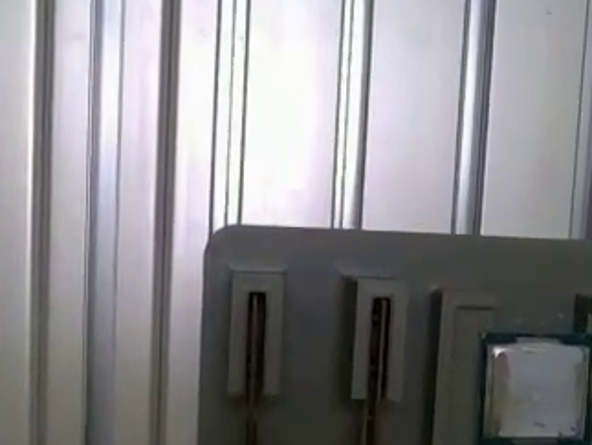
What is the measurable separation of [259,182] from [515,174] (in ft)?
0.273

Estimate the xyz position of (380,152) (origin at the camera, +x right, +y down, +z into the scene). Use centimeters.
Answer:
(2.7, -2.2, 24.0)

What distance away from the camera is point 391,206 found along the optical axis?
0.239 m

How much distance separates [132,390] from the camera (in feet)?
0.758

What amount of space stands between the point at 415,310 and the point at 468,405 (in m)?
0.034

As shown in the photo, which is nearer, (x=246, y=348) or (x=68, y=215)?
(x=246, y=348)

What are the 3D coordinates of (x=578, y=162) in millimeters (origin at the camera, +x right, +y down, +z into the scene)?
(92, -19, 247)

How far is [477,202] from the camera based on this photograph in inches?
9.54

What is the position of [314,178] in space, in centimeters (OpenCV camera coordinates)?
(0.6, -1.4, 23.8)

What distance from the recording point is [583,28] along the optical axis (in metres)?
0.247

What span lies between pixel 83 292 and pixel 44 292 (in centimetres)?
1.3

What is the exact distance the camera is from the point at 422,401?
22.7 centimetres

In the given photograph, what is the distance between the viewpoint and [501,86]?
0.244 metres

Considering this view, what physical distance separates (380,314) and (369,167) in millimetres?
53

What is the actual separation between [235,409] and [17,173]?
4.06 inches

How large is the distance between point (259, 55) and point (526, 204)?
9.9cm

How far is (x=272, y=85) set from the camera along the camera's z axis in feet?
0.781

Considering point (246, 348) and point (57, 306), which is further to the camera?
point (57, 306)

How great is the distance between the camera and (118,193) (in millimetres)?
233

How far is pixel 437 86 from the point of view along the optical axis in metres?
0.243

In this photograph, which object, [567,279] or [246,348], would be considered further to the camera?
[567,279]
